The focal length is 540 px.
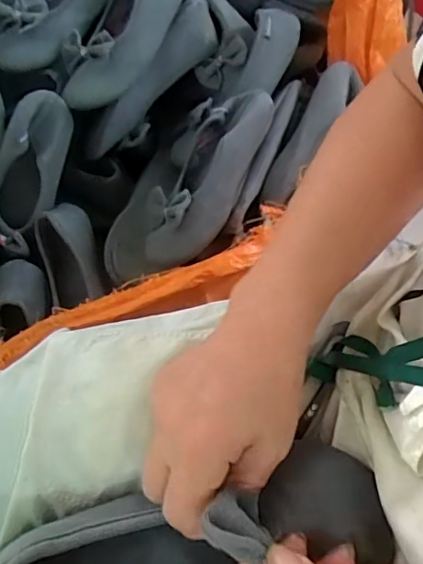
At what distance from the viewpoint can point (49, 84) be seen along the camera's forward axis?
0.68m

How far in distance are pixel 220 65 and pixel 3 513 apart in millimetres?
597

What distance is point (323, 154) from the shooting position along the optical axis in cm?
35.2

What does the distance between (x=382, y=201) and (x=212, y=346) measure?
5.46 inches

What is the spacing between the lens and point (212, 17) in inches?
28.54

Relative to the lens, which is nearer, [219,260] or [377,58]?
[219,260]

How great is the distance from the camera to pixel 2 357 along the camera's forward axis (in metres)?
0.57

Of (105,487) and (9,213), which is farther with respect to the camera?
(9,213)

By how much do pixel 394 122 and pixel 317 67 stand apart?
514 mm

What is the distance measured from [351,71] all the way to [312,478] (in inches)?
22.58

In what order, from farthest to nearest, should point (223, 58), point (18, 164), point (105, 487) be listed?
1. point (223, 58)
2. point (18, 164)
3. point (105, 487)

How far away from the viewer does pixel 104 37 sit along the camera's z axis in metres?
0.64

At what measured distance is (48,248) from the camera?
68.1 centimetres

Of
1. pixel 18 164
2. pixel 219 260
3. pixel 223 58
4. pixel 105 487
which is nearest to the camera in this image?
pixel 105 487

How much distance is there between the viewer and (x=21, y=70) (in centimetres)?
66.5

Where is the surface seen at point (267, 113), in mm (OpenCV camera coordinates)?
(67, -204, 660)

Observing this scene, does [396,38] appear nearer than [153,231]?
No

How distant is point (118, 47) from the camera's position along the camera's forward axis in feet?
2.13

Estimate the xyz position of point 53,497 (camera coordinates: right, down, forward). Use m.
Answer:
(-0.096, 0.131, 0.317)

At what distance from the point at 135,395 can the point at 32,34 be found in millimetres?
530

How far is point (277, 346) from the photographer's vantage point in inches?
11.32

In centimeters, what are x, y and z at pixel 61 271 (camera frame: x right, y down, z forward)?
(-19.6, -1.3, 69.0)

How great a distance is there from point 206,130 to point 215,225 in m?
0.13
